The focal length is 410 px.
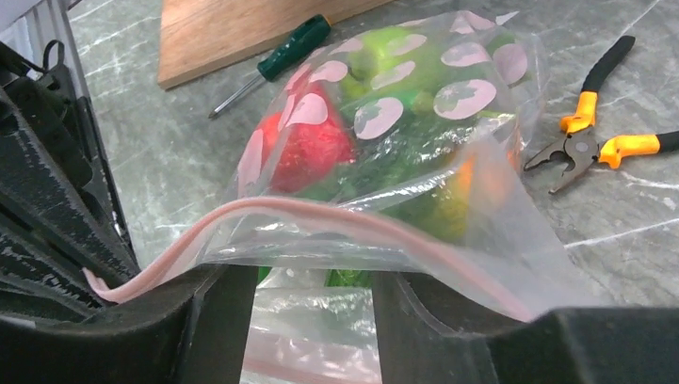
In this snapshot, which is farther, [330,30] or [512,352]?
[330,30]

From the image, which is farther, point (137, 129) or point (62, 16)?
point (62, 16)

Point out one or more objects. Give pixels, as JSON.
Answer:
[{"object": "fake food", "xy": [315, 146]}, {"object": "zip-top bag", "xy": [477, 61]}]

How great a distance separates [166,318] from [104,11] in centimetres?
68.2

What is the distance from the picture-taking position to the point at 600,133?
309 millimetres

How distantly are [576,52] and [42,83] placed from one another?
62.8 centimetres

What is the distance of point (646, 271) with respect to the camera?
0.267m

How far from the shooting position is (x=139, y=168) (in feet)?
1.462

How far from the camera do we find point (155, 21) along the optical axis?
0.542 metres

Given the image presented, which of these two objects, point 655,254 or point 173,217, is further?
point 173,217

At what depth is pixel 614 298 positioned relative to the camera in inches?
10.50

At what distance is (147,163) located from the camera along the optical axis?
1.461 feet

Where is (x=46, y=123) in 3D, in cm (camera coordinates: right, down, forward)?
(-10.0, -2.3, 13.5)

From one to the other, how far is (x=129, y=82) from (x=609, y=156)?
0.520 meters

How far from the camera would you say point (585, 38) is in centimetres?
34.2

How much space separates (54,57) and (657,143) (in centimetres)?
72.1

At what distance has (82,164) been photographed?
6.03 inches

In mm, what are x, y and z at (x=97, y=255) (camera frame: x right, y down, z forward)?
(-64, 17, 106)
